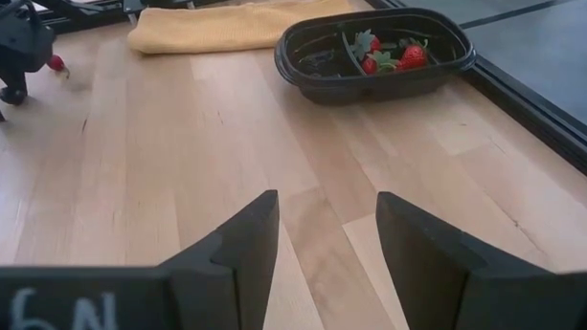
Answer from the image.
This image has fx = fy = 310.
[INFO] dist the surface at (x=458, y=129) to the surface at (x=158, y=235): 12.9 inches
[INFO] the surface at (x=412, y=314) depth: 3.2 inches
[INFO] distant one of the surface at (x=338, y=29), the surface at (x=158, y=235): the surface at (x=338, y=29)
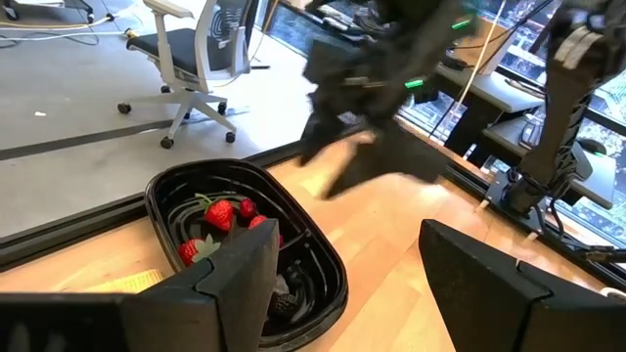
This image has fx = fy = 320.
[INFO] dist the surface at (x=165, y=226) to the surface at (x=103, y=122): 73.3 inches
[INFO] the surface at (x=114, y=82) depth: 84.3 inches
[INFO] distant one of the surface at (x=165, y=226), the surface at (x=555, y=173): the surface at (x=555, y=173)
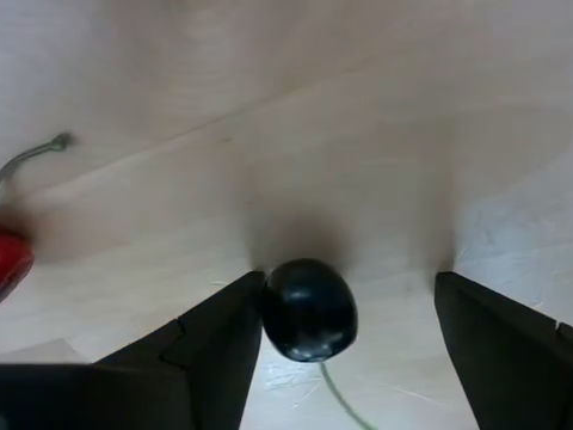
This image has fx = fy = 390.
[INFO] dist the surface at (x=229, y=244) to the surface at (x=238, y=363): 1.1 inches
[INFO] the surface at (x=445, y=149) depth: 3.0 inches
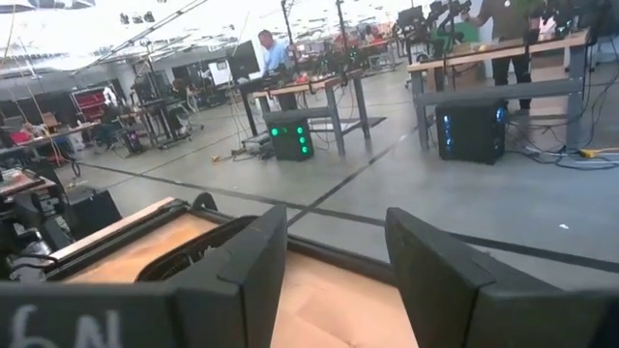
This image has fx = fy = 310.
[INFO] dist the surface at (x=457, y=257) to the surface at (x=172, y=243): 25.6 inches
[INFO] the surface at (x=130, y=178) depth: 169.5 inches
